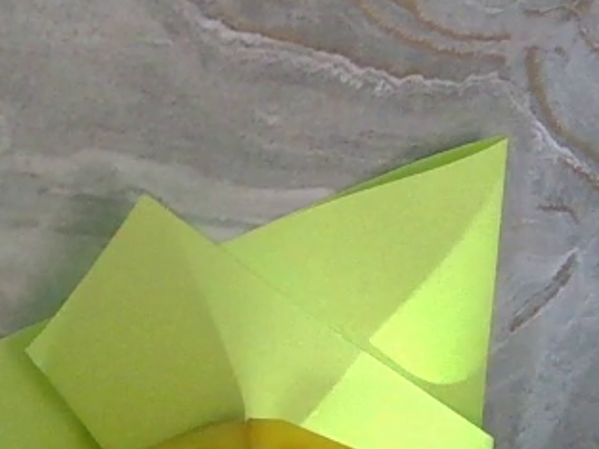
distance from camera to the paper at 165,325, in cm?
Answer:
Approximately 7.9 centimetres.
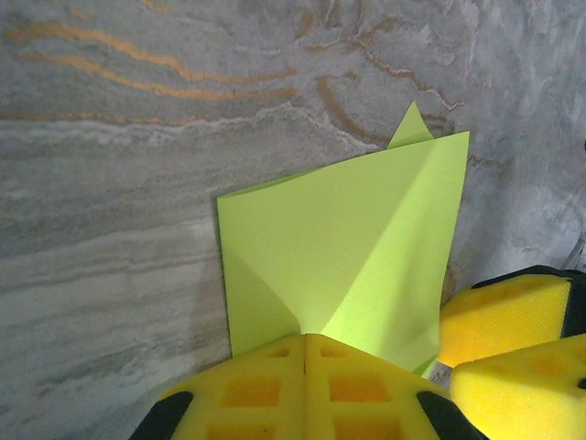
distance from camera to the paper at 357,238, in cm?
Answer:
Approximately 9.7 centimetres.
